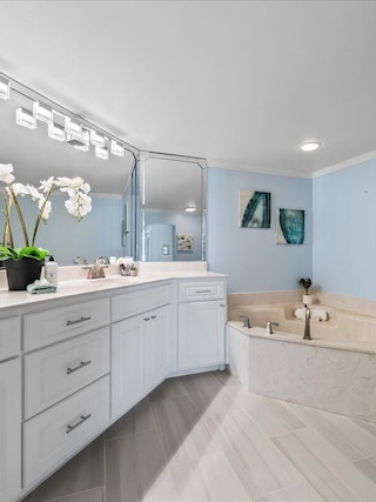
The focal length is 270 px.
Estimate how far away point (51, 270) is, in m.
1.559
